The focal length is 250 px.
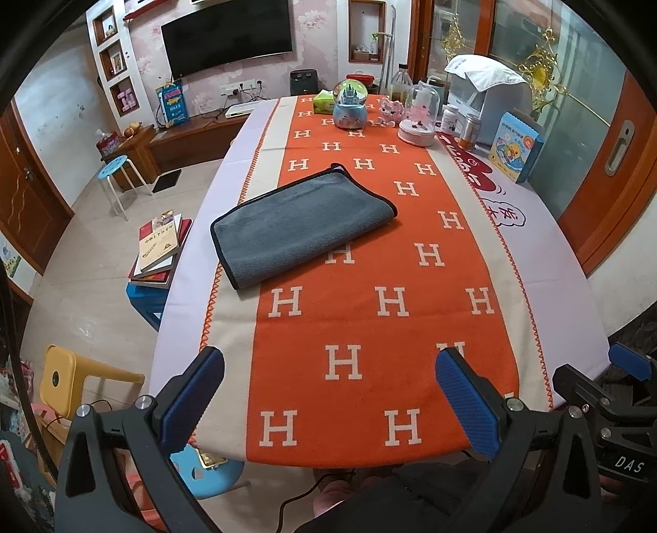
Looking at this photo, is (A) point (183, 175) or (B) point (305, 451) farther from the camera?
(A) point (183, 175)

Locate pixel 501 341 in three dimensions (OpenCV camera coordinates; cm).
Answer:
(26.2, 9.6, 30.6)

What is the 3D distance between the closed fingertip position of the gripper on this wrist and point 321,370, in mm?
191

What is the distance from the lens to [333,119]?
641 mm

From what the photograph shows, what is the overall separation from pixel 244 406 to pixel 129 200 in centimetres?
248.5

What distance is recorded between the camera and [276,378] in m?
0.297

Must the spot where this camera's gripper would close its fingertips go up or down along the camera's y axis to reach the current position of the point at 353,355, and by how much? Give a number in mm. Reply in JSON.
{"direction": "down", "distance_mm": 64}

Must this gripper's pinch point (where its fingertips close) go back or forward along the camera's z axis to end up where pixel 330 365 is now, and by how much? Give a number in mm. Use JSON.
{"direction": "forward", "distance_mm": 175}

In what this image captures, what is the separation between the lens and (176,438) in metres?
0.060

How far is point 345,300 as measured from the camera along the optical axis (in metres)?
0.354

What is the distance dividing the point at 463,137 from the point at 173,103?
243.1 cm

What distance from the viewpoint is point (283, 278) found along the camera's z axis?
0.377 metres

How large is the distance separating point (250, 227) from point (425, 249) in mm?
302

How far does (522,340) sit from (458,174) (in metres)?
0.420

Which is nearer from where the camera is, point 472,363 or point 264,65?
point 472,363

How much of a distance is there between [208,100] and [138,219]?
4.169 ft

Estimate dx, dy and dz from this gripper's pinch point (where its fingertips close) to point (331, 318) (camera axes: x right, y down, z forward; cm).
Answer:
(0.7, 2.0, 21.0)

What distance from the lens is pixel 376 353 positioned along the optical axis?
31.2cm

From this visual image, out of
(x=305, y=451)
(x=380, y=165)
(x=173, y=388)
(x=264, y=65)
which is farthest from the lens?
(x=264, y=65)

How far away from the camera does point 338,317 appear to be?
34.1 centimetres

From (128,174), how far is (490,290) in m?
2.743

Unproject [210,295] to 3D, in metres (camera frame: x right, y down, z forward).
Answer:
(-0.182, 0.028, 0.364)

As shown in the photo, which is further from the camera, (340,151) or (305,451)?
(340,151)

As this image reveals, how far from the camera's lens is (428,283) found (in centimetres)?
36.6

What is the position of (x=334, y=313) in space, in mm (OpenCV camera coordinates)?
(10, 49, 344)

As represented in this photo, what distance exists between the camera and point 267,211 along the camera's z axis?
445mm

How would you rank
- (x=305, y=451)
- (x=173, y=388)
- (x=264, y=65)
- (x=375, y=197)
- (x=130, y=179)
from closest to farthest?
(x=173, y=388) → (x=305, y=451) → (x=375, y=197) → (x=264, y=65) → (x=130, y=179)
